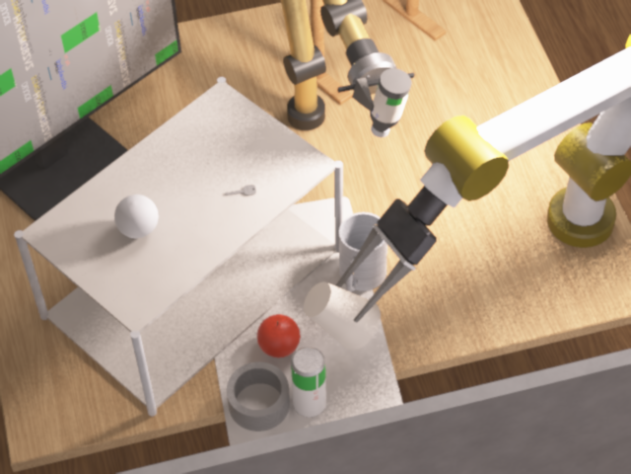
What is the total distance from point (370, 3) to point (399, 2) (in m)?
0.060

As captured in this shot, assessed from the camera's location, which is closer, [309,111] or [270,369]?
[270,369]

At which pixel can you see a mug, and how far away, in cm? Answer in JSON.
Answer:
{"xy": [372, 264], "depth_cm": 233.1}

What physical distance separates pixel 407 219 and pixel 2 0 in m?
0.717

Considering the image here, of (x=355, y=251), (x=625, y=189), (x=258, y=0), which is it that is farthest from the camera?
(x=258, y=0)

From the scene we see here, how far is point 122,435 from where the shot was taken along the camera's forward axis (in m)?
2.236

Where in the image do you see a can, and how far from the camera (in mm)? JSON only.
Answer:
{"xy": [309, 381], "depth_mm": 2154}

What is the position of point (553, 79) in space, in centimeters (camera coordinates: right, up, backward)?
(45.1, 29.8, -267.0)

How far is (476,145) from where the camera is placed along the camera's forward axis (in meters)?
2.104

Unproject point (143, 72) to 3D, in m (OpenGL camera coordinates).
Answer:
(-0.314, 0.300, -2.574)

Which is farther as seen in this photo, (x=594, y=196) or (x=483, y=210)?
(x=483, y=210)

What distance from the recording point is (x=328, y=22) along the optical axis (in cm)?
229.8

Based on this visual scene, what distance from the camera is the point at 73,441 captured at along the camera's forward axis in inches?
87.83

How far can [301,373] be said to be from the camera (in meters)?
2.143

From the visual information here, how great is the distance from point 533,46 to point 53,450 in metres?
1.199

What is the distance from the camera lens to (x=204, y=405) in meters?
2.266

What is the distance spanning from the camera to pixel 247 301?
7.784 ft

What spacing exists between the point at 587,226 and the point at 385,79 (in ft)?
1.618

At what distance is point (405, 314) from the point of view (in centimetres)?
236.2
